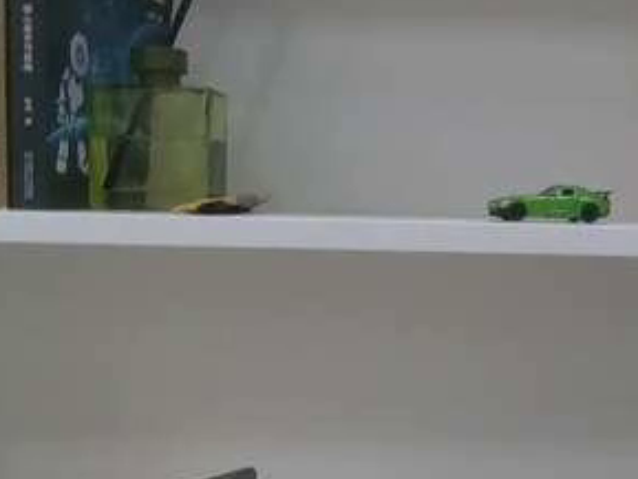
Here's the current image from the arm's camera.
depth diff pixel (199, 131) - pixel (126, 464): -15.1 cm
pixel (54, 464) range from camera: 79.1 cm
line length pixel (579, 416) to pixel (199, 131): 40.8 cm
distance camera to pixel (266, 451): 77.3 cm
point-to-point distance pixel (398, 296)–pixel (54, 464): 34.0 cm
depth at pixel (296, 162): 75.9 cm
